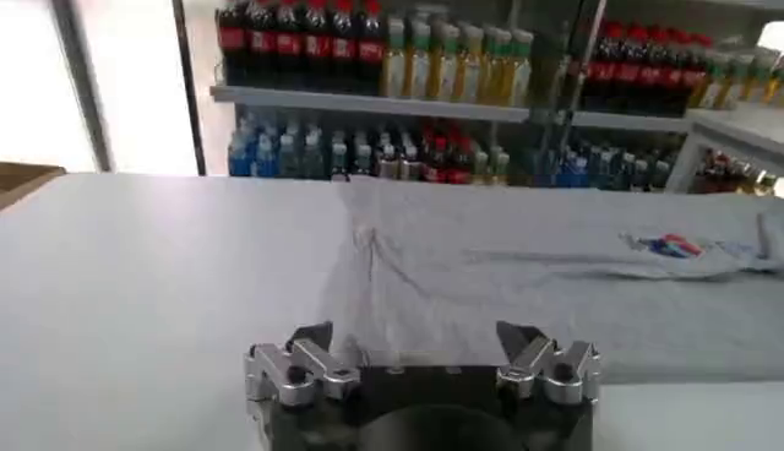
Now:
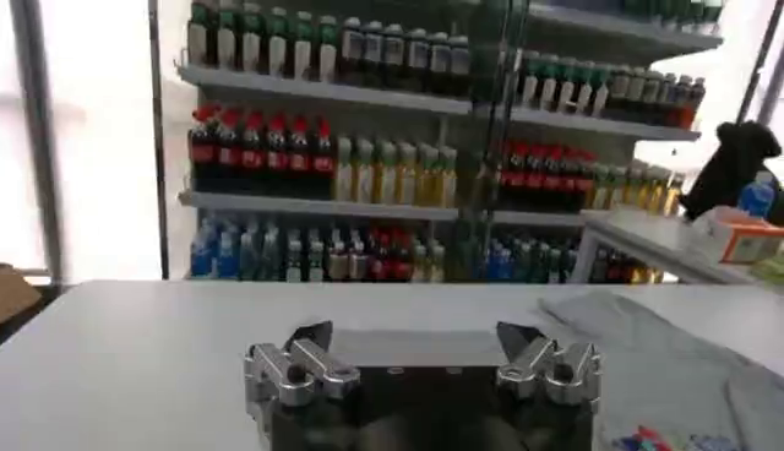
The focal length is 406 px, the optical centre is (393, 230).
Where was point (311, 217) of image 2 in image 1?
[358, 117]
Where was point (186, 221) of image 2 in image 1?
[223, 120]
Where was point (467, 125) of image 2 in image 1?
[545, 3]
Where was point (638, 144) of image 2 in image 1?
[768, 26]
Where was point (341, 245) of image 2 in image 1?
[391, 150]
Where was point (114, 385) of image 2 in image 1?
[76, 313]
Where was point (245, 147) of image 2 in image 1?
[280, 30]
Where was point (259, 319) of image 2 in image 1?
[287, 226]
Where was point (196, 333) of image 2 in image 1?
[201, 243]
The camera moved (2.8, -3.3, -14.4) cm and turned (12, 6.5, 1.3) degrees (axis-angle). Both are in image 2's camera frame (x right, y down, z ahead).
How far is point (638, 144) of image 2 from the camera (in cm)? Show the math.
Same point in image 1: (768, 26)
Lens distortion: small
Without the rotation = (768, 26) rotated by (-12, -6.5, -1.3) degrees = (665, 129)
Shift in x = 665 − 638 = 27 px
Pixels from centre = 665 − 393 = 272 px
Depth = (focal length × move right − pixels from centre × move ahead) / shift = (406 × 2.8 − 272 × (-14.4)) / 27 = (1136.8 − (-3916.8)) / 27 = 5053.6 / 27 = 187.2 cm
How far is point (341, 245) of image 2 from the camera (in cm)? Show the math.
Same point in image 1: (391, 150)
Lens distortion: small
Without the rotation = (391, 150) rotated by (-12, -6.5, -1.3) degrees = (344, 236)
Shift in y = 236 − 245 = -9 px, too small to triangulate
Estimated depth ≈ 136.5 cm
